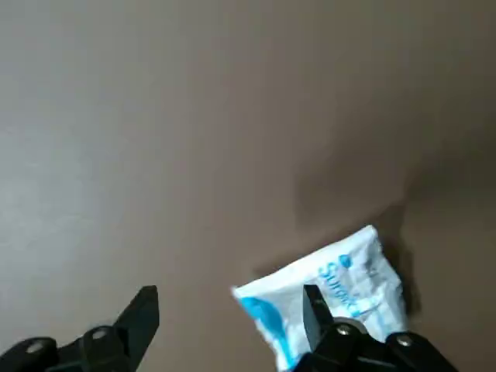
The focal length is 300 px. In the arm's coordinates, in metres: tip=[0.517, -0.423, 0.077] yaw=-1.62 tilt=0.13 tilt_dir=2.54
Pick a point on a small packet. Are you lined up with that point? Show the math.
Small packet: at (329, 291)
Going straight down, the gripper lands at: (244, 239)
Gap right in the image ≈ 0.061 m
Gap up in the image ≈ -0.029 m
Image right, in the arm's axes = (cos(yaw), sin(yaw)) = (cos(-1.62), sin(-1.62)) = (-0.049, -0.999)
Image up, in the arm's axes = (-sin(yaw), cos(yaw)) = (0.999, -0.049)
Move = gap right * image right + gap up * image up = 0.061 * (-0.049, -0.999) + (-0.029) * (0.999, -0.049) = (-0.032, -0.060) m
Goal = tip + move = (0.517, -0.423) + (-0.032, -0.060) = (0.485, -0.483) m
Distance to move = sqrt((-0.032)^2 + (-0.060)^2) = 0.068 m
Lined up (within 0.02 m)? 0.068 >= 0.02, so no
